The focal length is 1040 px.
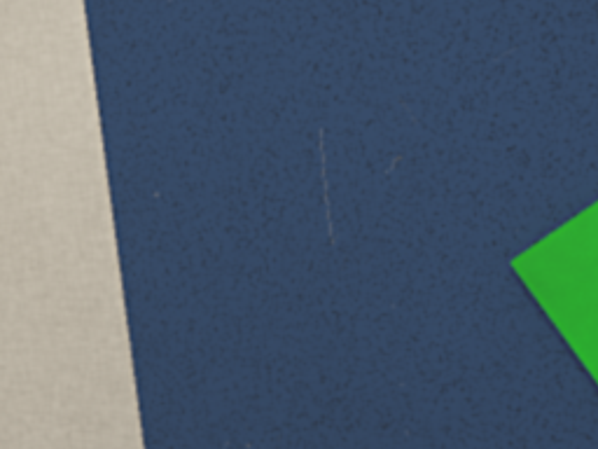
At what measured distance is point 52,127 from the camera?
1.317 meters

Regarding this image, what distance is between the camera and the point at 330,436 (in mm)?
396

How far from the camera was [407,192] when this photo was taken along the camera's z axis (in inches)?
14.69

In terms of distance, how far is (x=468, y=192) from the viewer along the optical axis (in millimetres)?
366

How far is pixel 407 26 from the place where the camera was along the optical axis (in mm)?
365

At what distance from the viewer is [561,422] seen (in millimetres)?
366

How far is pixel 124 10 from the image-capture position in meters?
0.398

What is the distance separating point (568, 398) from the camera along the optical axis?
364mm
